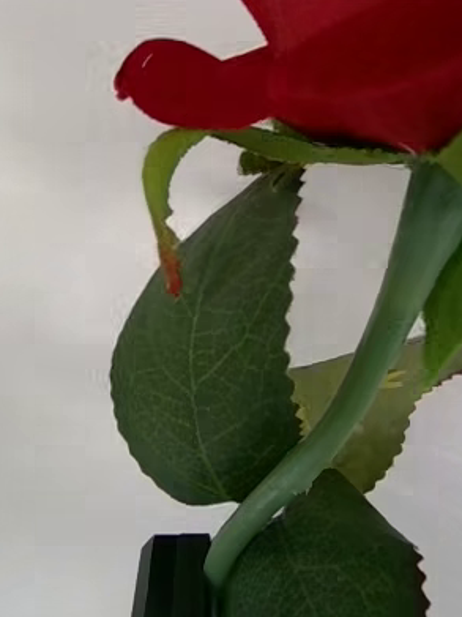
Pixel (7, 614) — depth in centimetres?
22
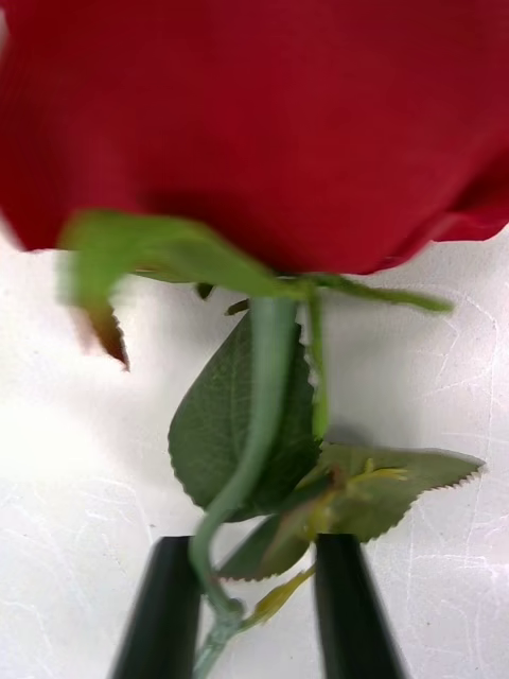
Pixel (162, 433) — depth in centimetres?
11
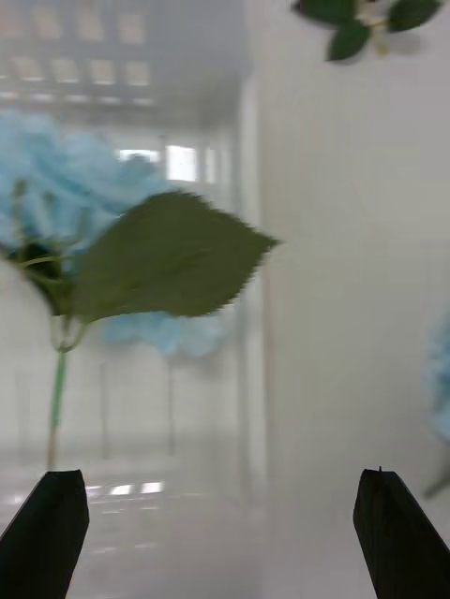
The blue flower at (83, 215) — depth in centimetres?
27
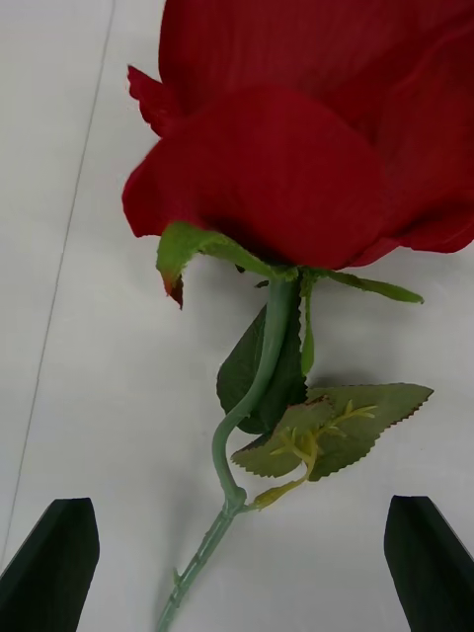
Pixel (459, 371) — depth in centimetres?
13
